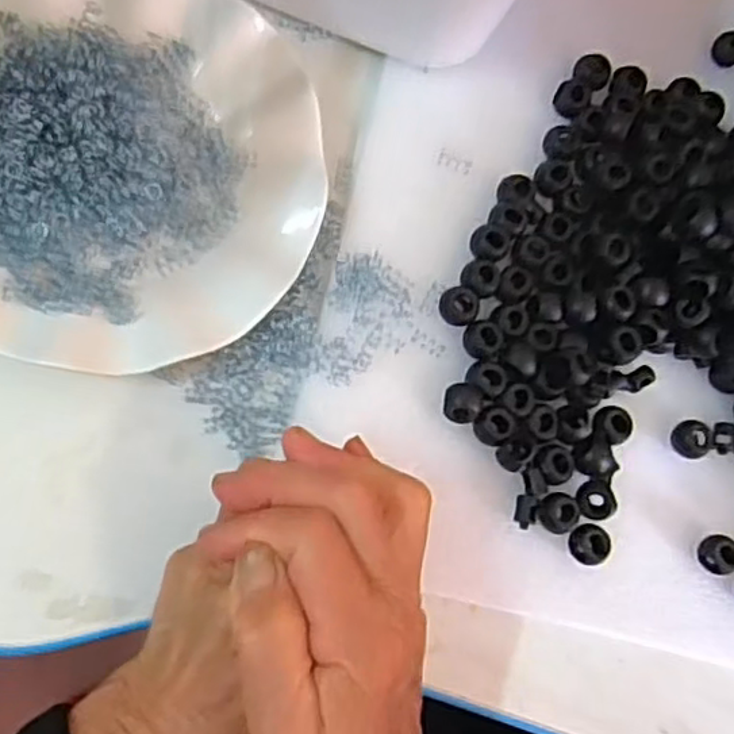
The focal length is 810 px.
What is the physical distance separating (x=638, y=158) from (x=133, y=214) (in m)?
0.238

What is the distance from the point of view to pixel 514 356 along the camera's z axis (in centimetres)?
37.0

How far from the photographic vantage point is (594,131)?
0.409m

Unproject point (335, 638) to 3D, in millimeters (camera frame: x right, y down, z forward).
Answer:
(-10, 84, 249)

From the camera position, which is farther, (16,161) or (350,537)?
(16,161)

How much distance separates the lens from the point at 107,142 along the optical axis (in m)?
0.335

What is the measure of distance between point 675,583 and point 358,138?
0.254 meters

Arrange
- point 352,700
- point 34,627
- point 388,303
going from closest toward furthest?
point 352,700
point 34,627
point 388,303

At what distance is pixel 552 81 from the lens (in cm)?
42.0

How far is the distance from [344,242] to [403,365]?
6.4 centimetres

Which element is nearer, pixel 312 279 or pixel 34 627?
pixel 34 627

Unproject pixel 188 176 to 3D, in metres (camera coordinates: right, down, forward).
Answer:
(-0.079, -0.084, 0.356)

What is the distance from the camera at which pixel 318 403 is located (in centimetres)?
35.3

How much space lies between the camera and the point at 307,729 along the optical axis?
0.242 m

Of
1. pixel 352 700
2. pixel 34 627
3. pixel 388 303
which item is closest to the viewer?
pixel 352 700

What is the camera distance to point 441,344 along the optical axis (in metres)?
0.368

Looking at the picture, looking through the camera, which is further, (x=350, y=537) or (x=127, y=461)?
(x=127, y=461)

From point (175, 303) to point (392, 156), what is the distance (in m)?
0.129

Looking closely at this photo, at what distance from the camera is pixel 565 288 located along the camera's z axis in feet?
1.259

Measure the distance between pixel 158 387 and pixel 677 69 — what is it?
0.311m

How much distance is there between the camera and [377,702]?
0.812ft

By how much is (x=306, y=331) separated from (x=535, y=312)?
0.345 ft

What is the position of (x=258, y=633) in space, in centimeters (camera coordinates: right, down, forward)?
(-3.4, 8.3, 24.9)
